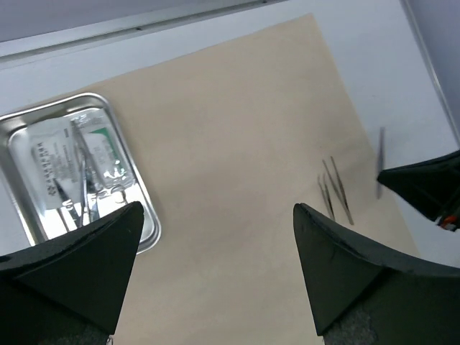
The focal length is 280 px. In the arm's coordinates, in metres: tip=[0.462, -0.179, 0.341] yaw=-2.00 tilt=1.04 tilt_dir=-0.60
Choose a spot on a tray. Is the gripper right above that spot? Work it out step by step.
Tray: at (44, 224)
Spot straight below the gripper: (171, 211)
Gap right in the picture: about -0.180 m
Gap up in the picture: about -0.022 m
Picture right, in the arm's axes = (cos(yaw), sin(yaw)) = (cos(-2.00), sin(-2.00)) = (-0.416, -0.909)
Picture up, in the arm's axes = (-sin(yaw), cos(yaw)) = (0.909, -0.416)
Move = gap right * picture right + gap up * picture up = -0.180 * (-0.416, -0.909) + (-0.022) * (0.909, -0.416) = (0.055, 0.173) m
New position = tip + move = (0.462, -0.179) + (0.055, 0.173) = (0.517, -0.006) m
Length of the move = sqrt(0.055^2 + 0.173^2) = 0.182 m
Lined up (within 0.02 m)? 0.182 >= 0.02, so no
